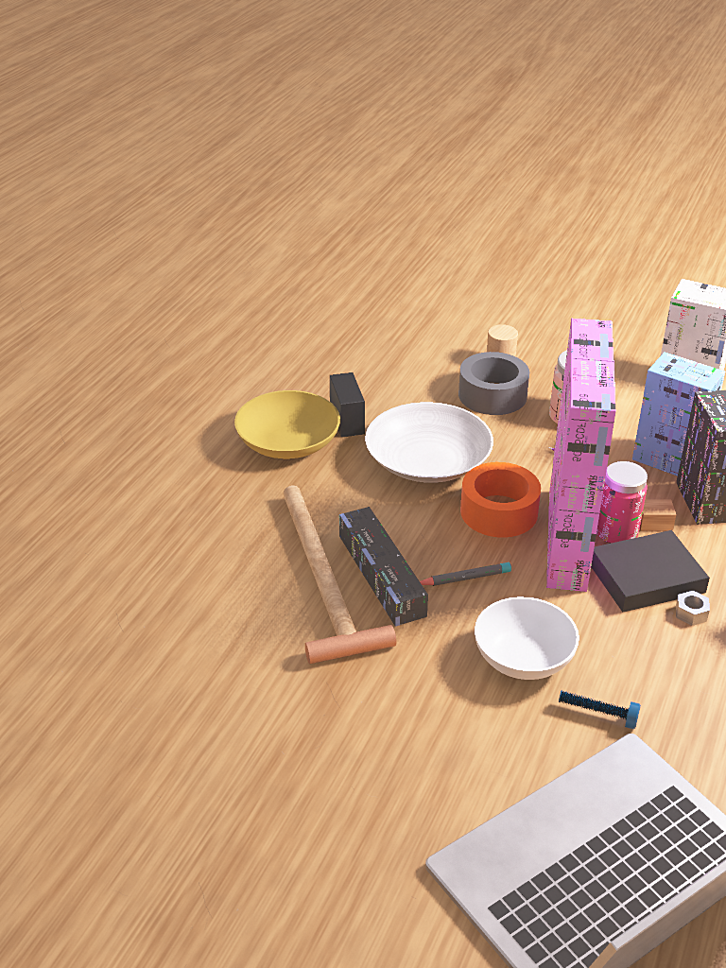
How far off is the bowl located at (287,423) from whoever took this picture?
A. 3.80 m
B. 2.67 m
C. 1.87 m
D. 5.41 m
C. 1.87 m
Okay, how far behind the box located at (697,324) does point (286,120) sit?
A. 0.98 m
B. 1.48 m
C. 0.65 m
A. 0.98 m
Point (705,278) vs point (693,620): how much deeper into the scene is the first?
A. 0.15 m
B. 0.72 m
C. 0.43 m
D. 0.25 m
B. 0.72 m
From the camera's point of view, is point (564,775) more than 0.8 m away?
A. Yes
B. No
A. Yes
is point (658,308) more distant from the lens than point (721,773)
A. Yes
B. No
A. Yes
I want to know how far point (658,769) is from the camera.
A. 0.66 m
B. 1.34 m
B. 1.34 m
